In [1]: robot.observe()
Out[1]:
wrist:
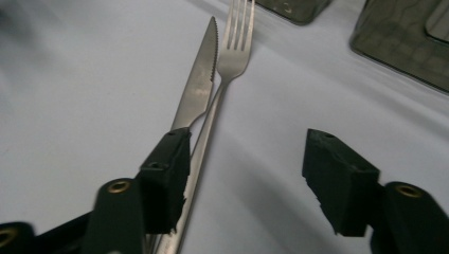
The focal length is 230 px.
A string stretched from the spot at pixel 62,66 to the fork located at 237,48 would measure 16.4 centimetres.
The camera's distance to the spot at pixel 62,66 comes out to 21.3 centimetres.
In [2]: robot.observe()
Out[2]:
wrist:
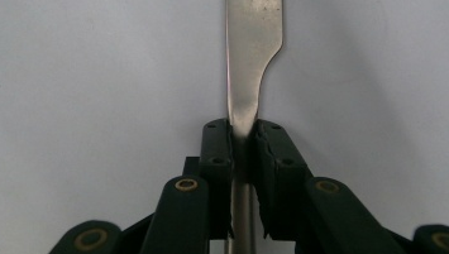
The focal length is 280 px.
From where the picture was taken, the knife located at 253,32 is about 8.6 centimetres away.
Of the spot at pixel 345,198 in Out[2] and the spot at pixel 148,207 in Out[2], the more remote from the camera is the spot at pixel 148,207 in Out[2].
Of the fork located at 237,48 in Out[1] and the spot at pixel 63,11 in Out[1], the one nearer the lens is the fork located at 237,48 in Out[1].
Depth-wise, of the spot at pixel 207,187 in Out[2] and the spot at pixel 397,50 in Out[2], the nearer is the spot at pixel 207,187 in Out[2].
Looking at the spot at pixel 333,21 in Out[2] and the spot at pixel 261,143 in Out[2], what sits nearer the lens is the spot at pixel 261,143 in Out[2].
